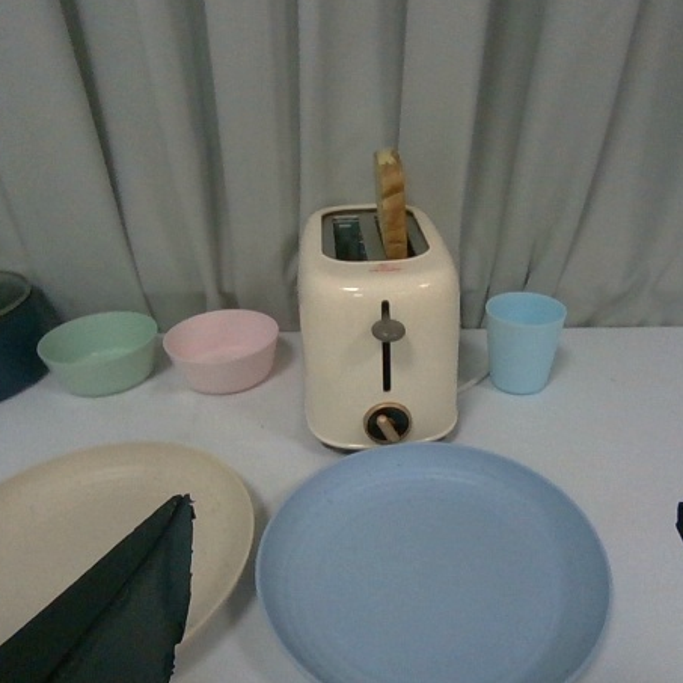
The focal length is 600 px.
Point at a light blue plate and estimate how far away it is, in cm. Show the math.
Position in the image: (431, 576)
Edges: (257, 581), (611, 581)
Apparent size = 611 − 257 = 354 px
Actual size ≈ 21.8 cm
Distance = focal length × actual size ÷ apparent size = 600 × 21.8 ÷ 354 = 36.9 cm
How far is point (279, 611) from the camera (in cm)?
36.6
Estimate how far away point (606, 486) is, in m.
0.486
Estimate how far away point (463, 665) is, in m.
0.346
